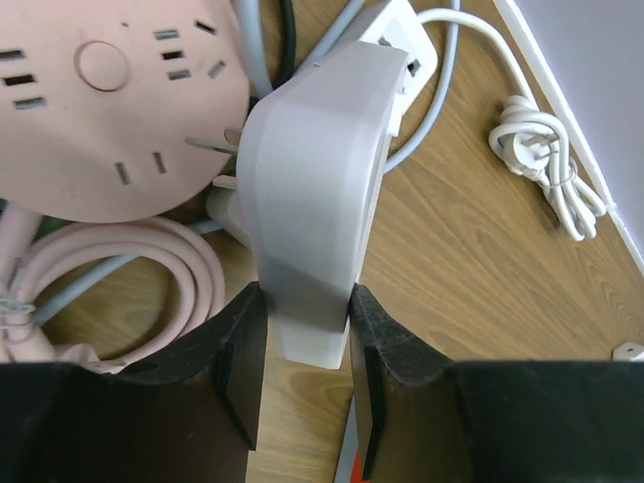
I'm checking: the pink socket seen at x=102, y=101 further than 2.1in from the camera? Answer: yes
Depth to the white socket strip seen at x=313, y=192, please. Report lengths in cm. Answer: 8.9cm
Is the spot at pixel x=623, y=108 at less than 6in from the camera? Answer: no
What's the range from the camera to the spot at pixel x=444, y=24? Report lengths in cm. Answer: 26.9cm
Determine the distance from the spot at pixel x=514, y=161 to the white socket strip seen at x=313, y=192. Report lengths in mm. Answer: 266mm
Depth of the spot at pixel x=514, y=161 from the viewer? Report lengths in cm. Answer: 30.2cm
